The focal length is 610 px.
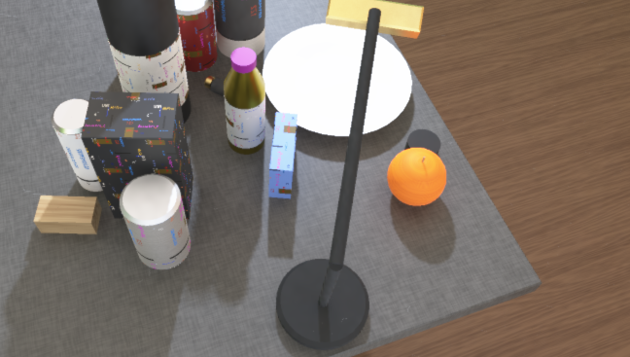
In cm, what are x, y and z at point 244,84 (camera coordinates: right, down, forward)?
(-8.6, -11.5, 73.8)

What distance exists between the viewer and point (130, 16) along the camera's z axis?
67.4 cm

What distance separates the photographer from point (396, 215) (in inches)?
32.04

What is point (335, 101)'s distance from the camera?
2.977 feet

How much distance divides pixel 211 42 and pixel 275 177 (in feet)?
0.827

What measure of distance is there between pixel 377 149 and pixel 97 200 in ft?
1.264

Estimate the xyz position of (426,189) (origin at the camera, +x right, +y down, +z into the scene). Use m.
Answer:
(0.140, 0.013, 0.773)

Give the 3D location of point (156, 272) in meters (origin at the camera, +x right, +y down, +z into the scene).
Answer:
(-0.195, 0.116, 0.745)

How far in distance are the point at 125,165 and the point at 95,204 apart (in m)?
0.111

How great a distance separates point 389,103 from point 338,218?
0.429 m

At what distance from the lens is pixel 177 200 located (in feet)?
2.177

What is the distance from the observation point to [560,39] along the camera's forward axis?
2307 millimetres

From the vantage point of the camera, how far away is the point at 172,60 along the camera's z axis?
761 millimetres

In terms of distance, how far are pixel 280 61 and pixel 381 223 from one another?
0.987ft

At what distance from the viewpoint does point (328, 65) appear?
94.6 centimetres

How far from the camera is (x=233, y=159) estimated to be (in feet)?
2.768

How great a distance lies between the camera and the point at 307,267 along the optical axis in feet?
2.443
